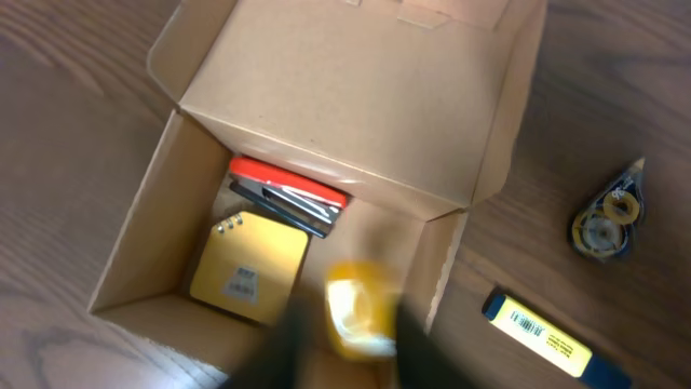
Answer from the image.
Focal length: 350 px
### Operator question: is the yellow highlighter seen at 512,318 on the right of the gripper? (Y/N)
Y

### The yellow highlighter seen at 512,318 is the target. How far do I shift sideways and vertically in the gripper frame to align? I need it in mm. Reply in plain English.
Move 133 mm right and 133 mm down.

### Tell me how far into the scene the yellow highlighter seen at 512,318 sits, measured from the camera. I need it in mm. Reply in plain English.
It's about 275 mm away.

